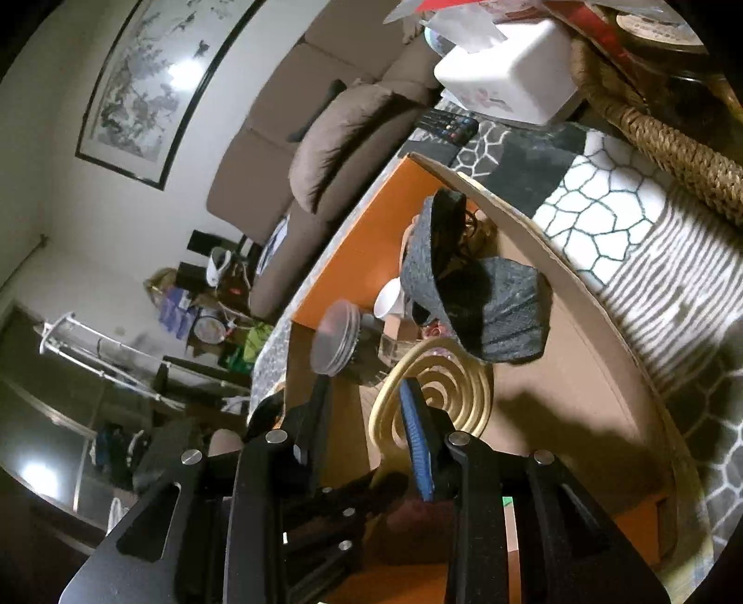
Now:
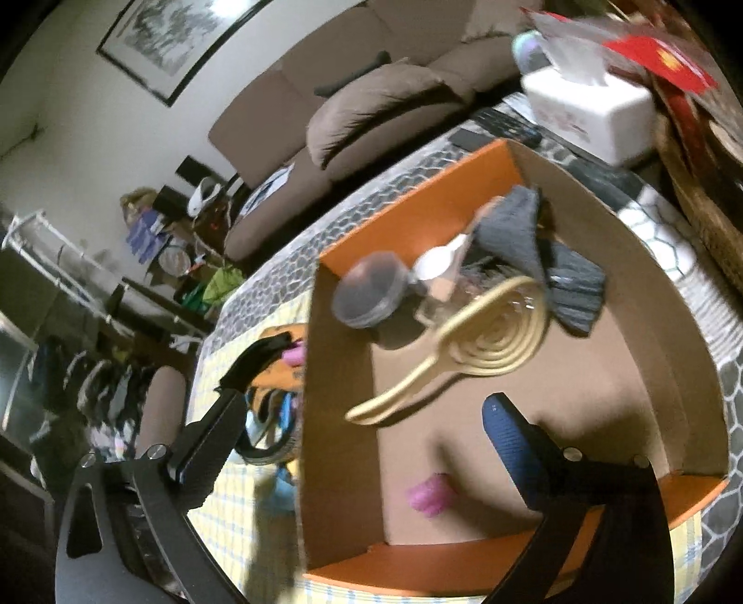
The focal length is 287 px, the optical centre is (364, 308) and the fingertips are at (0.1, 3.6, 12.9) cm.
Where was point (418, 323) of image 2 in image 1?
[381, 362]
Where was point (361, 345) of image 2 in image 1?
[345, 389]
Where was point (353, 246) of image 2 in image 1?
[316, 299]
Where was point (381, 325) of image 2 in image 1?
[355, 369]
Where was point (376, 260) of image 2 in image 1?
[335, 309]
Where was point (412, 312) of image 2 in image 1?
[375, 352]
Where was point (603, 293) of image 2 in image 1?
[541, 295]
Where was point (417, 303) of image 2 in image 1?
[377, 342]
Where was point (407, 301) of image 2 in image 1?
[369, 342]
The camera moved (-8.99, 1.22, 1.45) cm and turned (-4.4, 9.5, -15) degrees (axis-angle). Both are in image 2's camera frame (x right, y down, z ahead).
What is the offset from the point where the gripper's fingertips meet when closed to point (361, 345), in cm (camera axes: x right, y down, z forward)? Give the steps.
In image 1: (345, 389)
Lens distortion: small
Without the rotation = (345, 389) rotated by (4.4, -9.5, 15) degrees = (280, 354)
Disparity in x = 280 - 361 = -81 px
Pixels from centre = 280 - 364 = -84 px
Depth = (focal length * move right - pixels from centre * move ahead) / disparity = (287 * (-8.99) - (-84) * 1.45) / (-81) = (-2580.13 - (-121.8)) / (-81) = -2458.33 / (-81) = 30.3 cm
Right of the camera = (x - centre x) * depth / focal length = (361 - 364) * 30.3 / 287 = -0.3 cm
Down from the camera = (y - centre y) * depth / focal length = (345 - 308) * 30.3 / 287 = 3.9 cm
From the fingertips = (right, down, depth) - fingertips = (-0.3, 3.9, 30.3) - (0.1, 3.6, 12.9) = (-0.4, 0.3, 17.4) cm
Between the fingers? no
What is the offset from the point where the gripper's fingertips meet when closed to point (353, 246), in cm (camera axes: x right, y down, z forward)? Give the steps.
In image 1: (316, 299)
Lens distortion: small
Without the rotation = (316, 299) rotated by (4.4, -9.5, 15) degrees = (272, 257)
Disparity in x = 272 - 353 = -81 px
Pixels from centre = 272 - 364 = -92 px
Depth = (focal length * move right - pixels from centre * move ahead) / disparity = (287 * (-8.99) - (-92) * 1.45) / (-81) = (-2580.13 - (-133.4)) / (-81) = -2446.73 / (-81) = 30.2 cm
Right of the camera ≈ -1.2 cm
Down from the camera ≈ -6.7 cm
From the fingertips = (right, down, depth) - fingertips = (-1.2, -6.7, 30.2) - (0.1, 3.6, 12.9) = (-1.3, -10.3, 17.3) cm
Between the fingers? no
